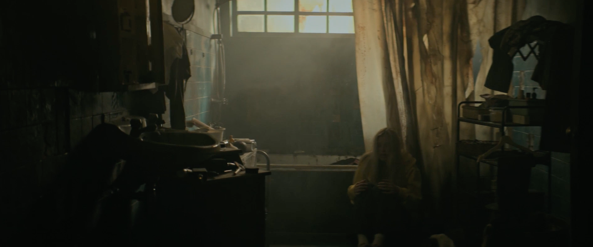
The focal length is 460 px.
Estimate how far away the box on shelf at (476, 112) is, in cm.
306.4
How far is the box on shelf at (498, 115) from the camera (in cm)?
281.1
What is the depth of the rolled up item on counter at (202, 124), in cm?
309.4
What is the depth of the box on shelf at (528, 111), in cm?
273.0
